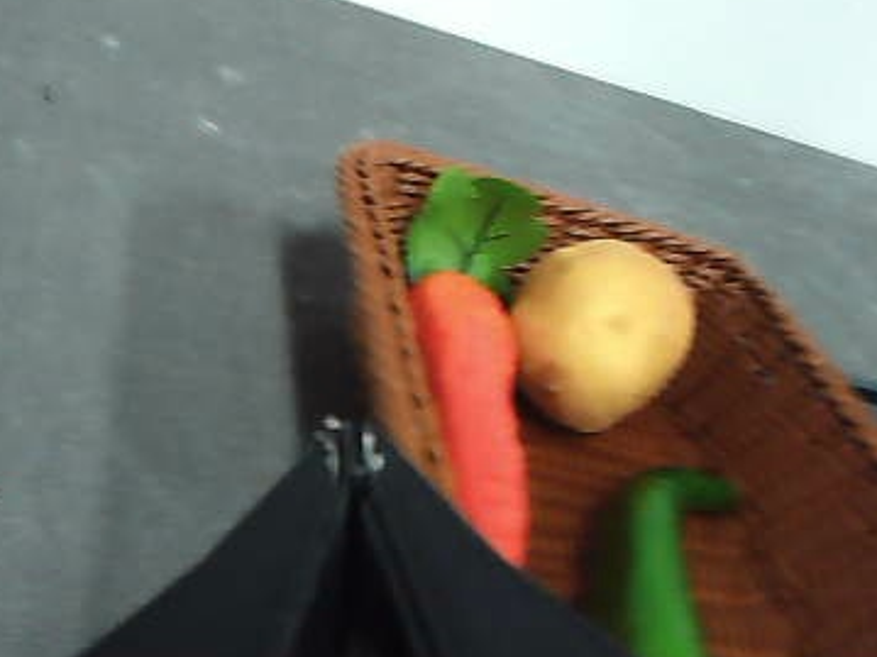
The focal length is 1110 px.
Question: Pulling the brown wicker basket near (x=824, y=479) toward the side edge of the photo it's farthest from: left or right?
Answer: left

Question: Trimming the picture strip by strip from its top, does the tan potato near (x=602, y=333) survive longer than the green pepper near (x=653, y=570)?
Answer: no

